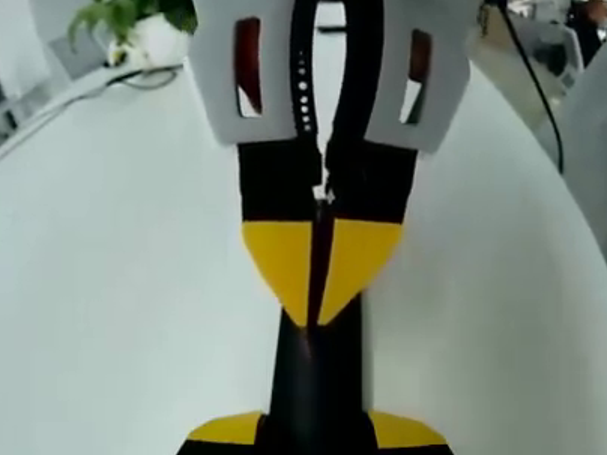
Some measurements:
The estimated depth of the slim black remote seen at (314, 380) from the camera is 12.3 cm.
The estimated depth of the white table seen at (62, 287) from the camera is 18.9 cm.
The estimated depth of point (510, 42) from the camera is 256.0 cm.
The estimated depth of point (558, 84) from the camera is 199.0 cm.
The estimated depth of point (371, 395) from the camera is 12.6 cm.
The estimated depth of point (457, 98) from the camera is 7.8 cm.
